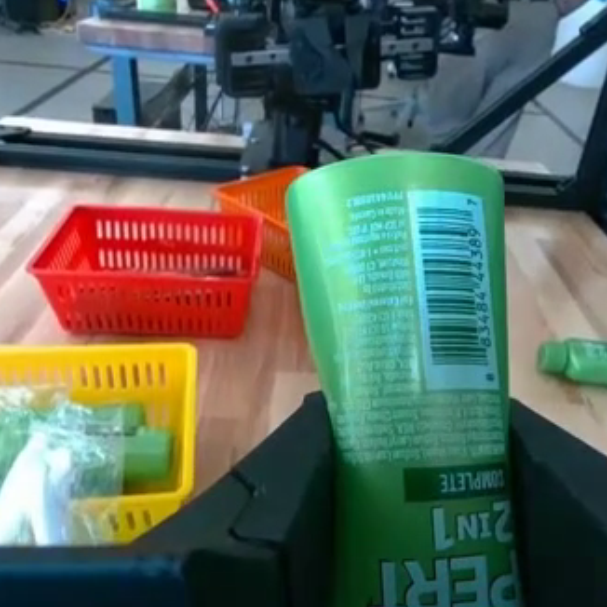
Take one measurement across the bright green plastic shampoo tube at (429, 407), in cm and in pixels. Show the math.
Actual size ≈ 2.6 cm
Endpoints: (329, 415), (509, 402)
Size in pixels = √((509 − 329)² + (415 − 402)²) = 180 px
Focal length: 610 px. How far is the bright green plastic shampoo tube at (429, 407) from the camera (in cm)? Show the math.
Depth = focal length × actual size / size in pixels = 610 × 2.6 / 180 = 8.8 cm
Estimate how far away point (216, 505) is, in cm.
6.7
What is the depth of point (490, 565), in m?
0.08
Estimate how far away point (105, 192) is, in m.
0.68
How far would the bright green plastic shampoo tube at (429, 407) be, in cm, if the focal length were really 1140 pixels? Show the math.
Depth = focal length × actual size / size in pixels = 1140 × 2.6 / 180 = 16.5 cm
